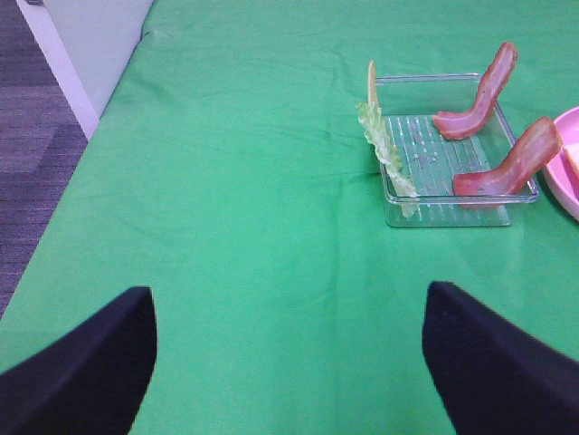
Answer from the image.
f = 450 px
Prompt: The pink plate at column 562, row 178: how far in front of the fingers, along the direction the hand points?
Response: Approx. 32.4 centimeters

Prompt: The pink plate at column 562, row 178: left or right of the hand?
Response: Right

